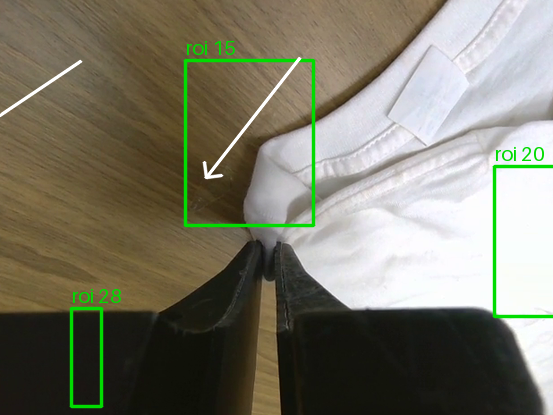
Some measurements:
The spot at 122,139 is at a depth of 12.3 cm.
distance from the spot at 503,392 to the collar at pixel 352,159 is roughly 12.5 cm
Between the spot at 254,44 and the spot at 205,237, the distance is 8.2 cm.
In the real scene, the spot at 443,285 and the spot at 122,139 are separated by 19.9 cm, point to point.
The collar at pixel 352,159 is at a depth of 14.9 cm.
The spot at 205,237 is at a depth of 15.6 cm.
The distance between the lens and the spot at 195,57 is 11.4 cm.
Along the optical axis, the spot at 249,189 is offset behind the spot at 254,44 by 3.0 cm.
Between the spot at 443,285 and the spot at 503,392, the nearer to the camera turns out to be the spot at 503,392.
